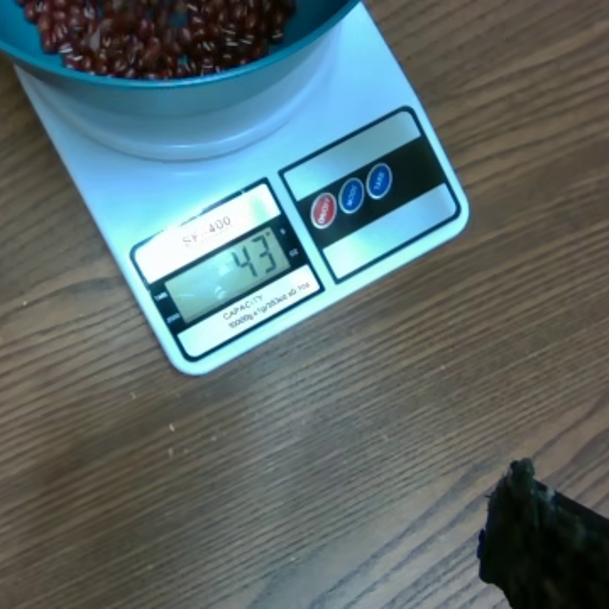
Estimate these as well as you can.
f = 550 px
What translation, sideways and vertical only, points the jaws at the white scale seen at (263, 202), in meters? A rough figure will do.

right: 0.01 m, then up: 0.01 m

Relative move from jaws to the blue bowl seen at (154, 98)?
[A] left: 0.02 m, then up: 0.06 m, then forward: 0.11 m
[B] right: 0.02 m, then down: 0.06 m, then forward: 0.11 m
[C] right: 0.02 m, then up: 0.06 m, then forward: 0.11 m
[D] left: 0.02 m, then down: 0.06 m, then forward: 0.11 m

[A] left: 0.02 m, then up: 0.06 m, then forward: 0.11 m

Distance from the jaw tips to the white scale along the approach axis?
[A] 0.16 m
[B] 0.11 m

[A] 0.16 m

